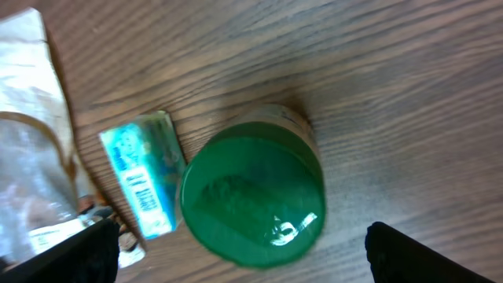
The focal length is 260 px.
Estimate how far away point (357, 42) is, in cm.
15.8
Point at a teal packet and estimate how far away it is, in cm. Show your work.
Position in the image: (140, 142)
Opposite edges: (132, 121), (176, 226)
Size in pixels = sqrt((176 - 132)^2 + (226 - 121)^2) = 114 px
Physical size ≈ 7.2 cm
Distance from the camera = focal length * physical size / size in pixels = 260 * 7.2 / 114 = 16.4 cm
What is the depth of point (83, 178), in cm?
21.5
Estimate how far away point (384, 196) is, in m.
0.183
